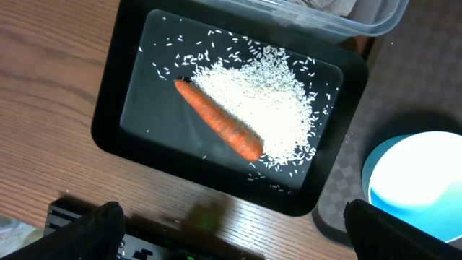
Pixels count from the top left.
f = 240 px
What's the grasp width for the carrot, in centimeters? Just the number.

2.5

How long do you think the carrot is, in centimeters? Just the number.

13.2

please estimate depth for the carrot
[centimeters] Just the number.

26.6

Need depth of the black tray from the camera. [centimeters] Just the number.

30.4

